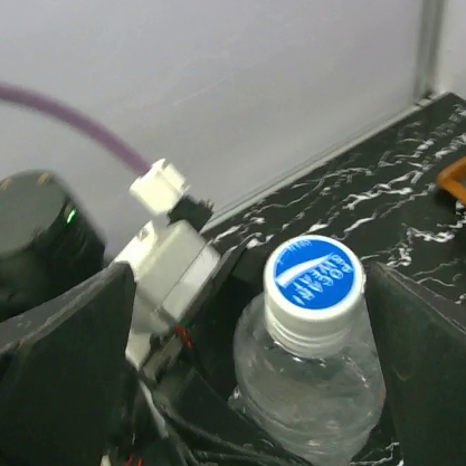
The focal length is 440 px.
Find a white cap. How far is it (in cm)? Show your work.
Position in the image: (313, 276)
Edge pixels: (314, 235), (314, 357)
Size in pixels = 357 − 235 = 122 px
True size ≈ 3.8 cm
Depth = focal length × true size / size in pixels = 440 × 3.8 / 122 = 13.7 cm
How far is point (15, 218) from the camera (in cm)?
21.6
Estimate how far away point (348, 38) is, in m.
0.74
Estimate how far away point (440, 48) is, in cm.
82.6
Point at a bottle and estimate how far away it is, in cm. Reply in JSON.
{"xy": [308, 374], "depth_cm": 15.3}
